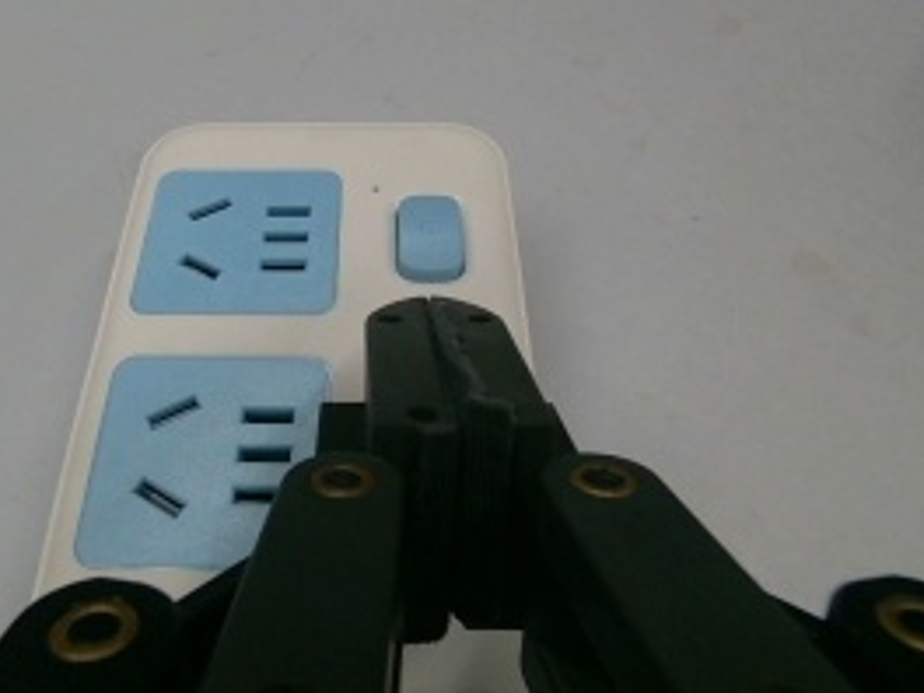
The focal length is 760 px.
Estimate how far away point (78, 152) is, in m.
0.19
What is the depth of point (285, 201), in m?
0.14
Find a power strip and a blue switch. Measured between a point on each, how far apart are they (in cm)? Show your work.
Power strip: at (299, 222), depth ≈ 13.4 cm
Blue switch: at (428, 215), depth ≈ 13.2 cm
Difference across the image ≈ 2.3 cm
Depth difference = 13.4 - 13.2 = 0.2 cm
Total distance = √(difference across the image² + depth difference²) = √(2.3² + 0.2²) = 2.3 cm
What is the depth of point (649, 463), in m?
0.14
